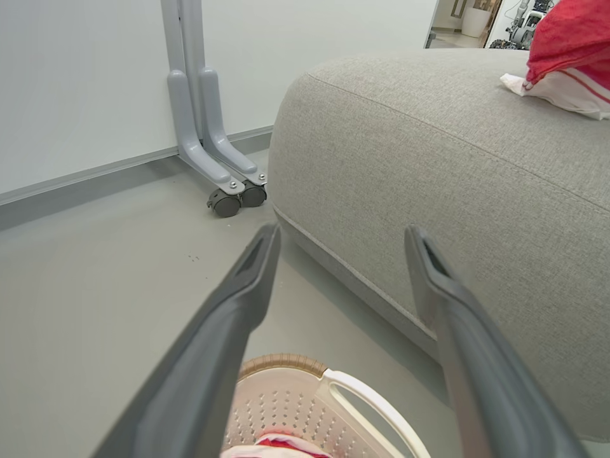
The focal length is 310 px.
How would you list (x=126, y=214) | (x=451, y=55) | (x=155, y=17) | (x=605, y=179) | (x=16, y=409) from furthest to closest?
(x=126, y=214), (x=155, y=17), (x=451, y=55), (x=16, y=409), (x=605, y=179)

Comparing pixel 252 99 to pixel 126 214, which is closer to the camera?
pixel 126 214

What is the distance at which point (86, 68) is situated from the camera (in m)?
0.514

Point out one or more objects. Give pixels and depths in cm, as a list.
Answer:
- seat (498, 191): 26.0 cm

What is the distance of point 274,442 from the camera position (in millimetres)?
326

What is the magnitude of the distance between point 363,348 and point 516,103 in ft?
1.245

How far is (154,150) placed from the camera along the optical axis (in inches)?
26.38

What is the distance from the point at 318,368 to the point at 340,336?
0.204m

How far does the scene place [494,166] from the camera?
0.265 meters

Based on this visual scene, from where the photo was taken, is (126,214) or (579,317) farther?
(126,214)

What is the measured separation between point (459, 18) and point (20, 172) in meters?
5.443

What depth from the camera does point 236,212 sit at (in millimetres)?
657

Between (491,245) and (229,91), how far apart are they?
25.67 inches

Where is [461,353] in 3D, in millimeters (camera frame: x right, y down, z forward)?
(34, 28, 66)

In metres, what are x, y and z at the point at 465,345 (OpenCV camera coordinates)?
(0.035, 0.026, 0.066)

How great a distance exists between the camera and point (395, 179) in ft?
1.049

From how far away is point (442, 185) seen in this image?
28.8cm

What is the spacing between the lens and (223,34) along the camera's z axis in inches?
24.93
